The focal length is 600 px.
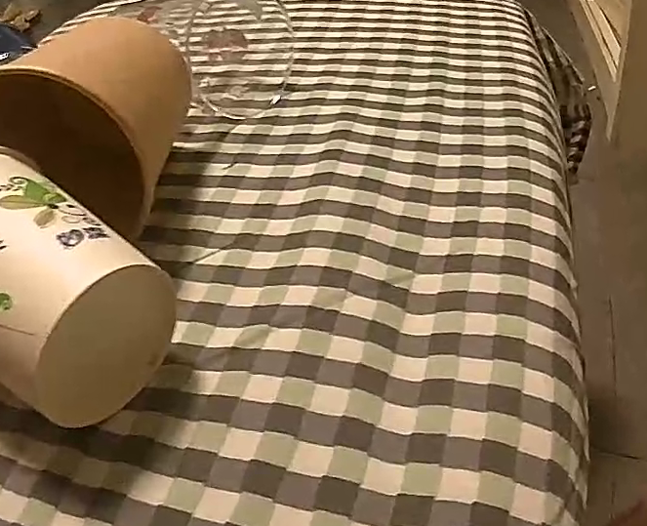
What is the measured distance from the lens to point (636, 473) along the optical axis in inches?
26.14

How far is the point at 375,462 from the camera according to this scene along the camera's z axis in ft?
0.489

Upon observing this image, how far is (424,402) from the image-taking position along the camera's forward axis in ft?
0.532

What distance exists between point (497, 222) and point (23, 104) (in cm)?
18.9

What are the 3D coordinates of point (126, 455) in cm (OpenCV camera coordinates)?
(-5.5, 5.3, 15.5)

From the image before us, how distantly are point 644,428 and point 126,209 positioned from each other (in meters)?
0.744

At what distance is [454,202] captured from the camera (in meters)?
0.229

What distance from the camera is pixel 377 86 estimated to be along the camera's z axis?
0.311 metres

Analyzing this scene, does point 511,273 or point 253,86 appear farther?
point 253,86

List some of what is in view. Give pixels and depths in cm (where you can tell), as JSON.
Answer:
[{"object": "table", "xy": [306, 393], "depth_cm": 16.6}, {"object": "brown paper cup", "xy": [72, 120]}, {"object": "clear plastic cup", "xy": [243, 47]}]

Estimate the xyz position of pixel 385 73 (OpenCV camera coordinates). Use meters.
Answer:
(0.037, -0.105, 0.322)

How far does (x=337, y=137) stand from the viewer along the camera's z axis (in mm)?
267

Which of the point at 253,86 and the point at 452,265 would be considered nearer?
the point at 452,265

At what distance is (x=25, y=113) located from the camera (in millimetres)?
219

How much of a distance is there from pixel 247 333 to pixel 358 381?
0.131 ft

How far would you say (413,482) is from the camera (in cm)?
14.4

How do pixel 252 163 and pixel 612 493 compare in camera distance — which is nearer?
pixel 252 163

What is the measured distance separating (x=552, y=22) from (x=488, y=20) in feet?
5.228
